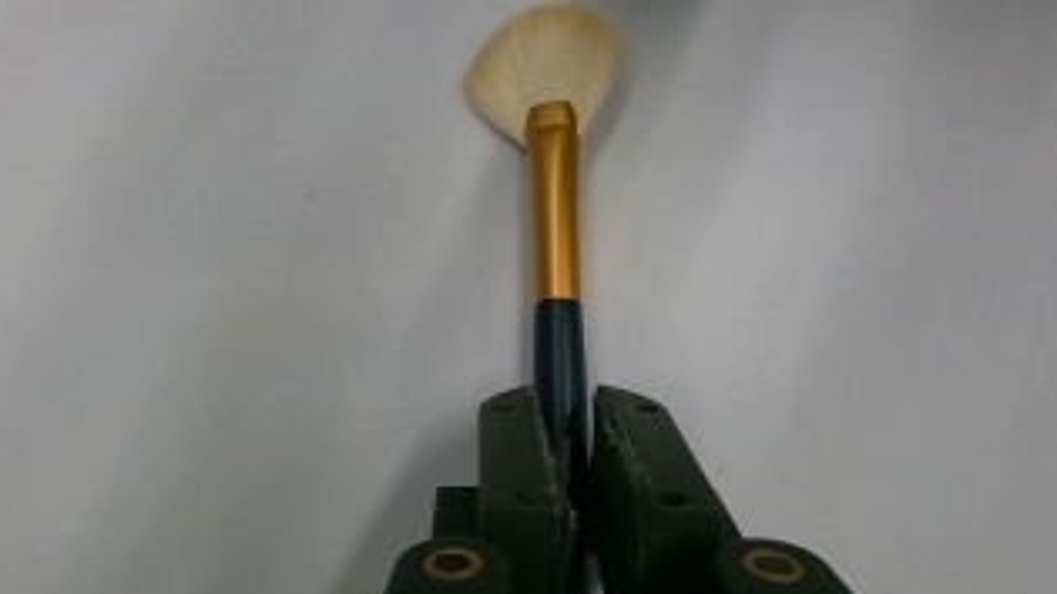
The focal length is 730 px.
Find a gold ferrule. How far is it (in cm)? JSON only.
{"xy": [548, 139], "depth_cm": 10.4}
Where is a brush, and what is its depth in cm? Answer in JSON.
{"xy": [541, 75], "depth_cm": 11.0}
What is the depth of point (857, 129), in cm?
13.0
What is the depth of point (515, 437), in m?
0.085
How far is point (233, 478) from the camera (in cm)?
11.2
